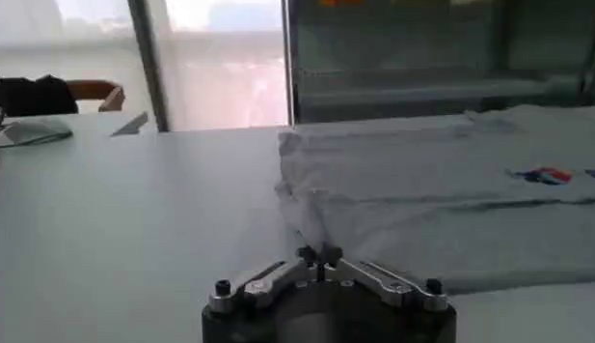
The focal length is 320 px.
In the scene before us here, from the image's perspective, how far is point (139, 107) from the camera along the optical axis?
1667 millimetres

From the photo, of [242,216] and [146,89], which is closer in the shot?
[242,216]

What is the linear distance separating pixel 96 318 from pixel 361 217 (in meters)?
0.209

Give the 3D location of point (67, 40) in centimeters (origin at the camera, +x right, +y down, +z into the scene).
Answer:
(-111.3, -63.3, 153.4)

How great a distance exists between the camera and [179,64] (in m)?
1.577

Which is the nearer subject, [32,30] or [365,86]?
[365,86]

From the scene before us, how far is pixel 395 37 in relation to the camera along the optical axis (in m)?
1.356

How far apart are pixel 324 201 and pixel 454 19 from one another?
4.540 ft

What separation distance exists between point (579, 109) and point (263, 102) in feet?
4.197

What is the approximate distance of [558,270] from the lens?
0.733 feet

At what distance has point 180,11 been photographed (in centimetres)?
148.3

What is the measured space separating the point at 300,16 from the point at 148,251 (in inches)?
49.80

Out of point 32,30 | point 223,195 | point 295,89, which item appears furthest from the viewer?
point 32,30

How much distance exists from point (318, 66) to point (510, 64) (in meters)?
0.846

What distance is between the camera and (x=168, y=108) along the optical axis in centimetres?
166.7

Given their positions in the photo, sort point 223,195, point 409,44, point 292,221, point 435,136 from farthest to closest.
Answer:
1. point 409,44
2. point 435,136
3. point 223,195
4. point 292,221

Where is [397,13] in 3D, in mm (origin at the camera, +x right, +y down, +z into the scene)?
(417, -656, 1318)

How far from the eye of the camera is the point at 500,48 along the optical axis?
4.526ft

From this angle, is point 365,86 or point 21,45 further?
point 21,45

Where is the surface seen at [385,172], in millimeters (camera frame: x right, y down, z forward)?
(101, 1, 368)

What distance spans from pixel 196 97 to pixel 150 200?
1394mm

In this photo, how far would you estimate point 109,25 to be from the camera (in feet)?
4.959

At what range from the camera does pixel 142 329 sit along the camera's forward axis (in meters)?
0.201
